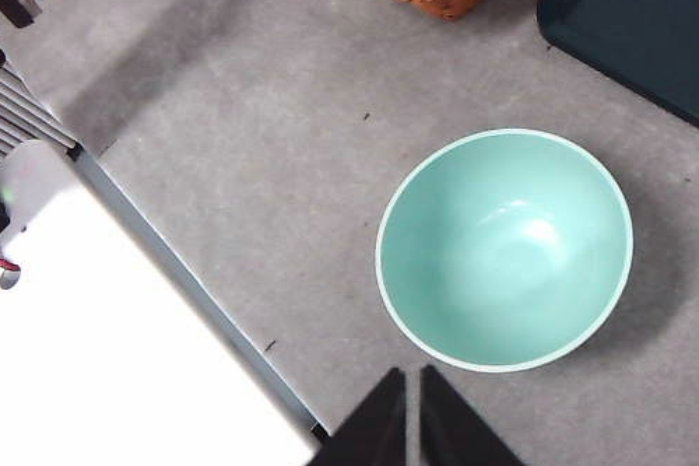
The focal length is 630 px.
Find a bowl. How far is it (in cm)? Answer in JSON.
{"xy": [505, 238], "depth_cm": 35.1}
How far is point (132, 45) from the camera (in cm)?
51.4
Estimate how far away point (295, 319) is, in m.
0.374
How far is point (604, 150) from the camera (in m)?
0.352
